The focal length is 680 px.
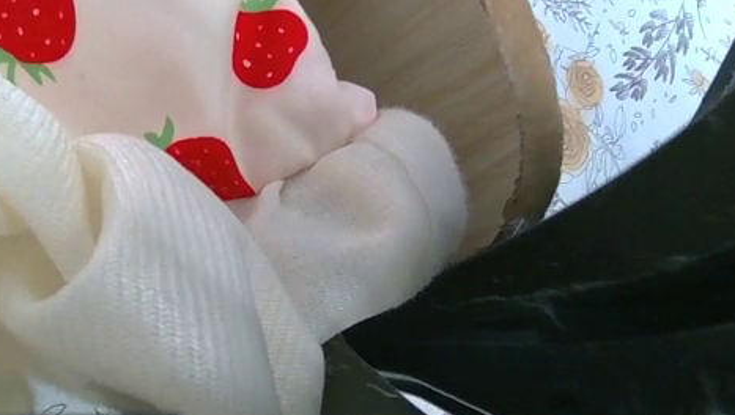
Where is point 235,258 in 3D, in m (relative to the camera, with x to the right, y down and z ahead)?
(-0.016, 0.006, 0.079)

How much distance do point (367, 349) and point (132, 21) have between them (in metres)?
0.078

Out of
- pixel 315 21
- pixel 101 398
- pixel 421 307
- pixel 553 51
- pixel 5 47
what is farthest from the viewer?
pixel 553 51

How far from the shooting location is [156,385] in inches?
2.77

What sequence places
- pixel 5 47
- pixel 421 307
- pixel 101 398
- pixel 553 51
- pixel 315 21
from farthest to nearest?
pixel 553 51
pixel 315 21
pixel 421 307
pixel 5 47
pixel 101 398

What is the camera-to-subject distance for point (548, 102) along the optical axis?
0.435 ft

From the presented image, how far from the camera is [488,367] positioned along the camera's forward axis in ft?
0.382

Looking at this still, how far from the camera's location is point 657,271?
0.298 feet

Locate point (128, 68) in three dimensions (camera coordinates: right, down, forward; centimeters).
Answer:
(-3.7, -2.1, 10.1)

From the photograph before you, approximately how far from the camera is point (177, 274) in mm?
73

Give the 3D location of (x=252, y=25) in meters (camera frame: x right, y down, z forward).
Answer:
(-0.019, -0.029, 0.108)

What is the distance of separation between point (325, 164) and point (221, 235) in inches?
1.22

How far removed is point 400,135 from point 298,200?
0.064 ft

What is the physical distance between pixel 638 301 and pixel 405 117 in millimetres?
44

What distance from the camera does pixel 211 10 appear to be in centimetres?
10.2

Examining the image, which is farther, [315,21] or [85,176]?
[315,21]

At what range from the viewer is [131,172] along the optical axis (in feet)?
0.245

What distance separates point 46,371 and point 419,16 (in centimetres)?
10.2

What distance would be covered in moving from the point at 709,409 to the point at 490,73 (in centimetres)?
7.4

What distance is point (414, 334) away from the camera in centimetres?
13.2

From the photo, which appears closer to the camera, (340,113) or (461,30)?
(340,113)

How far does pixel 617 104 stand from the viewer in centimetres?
39.2

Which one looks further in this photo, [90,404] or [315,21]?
[315,21]
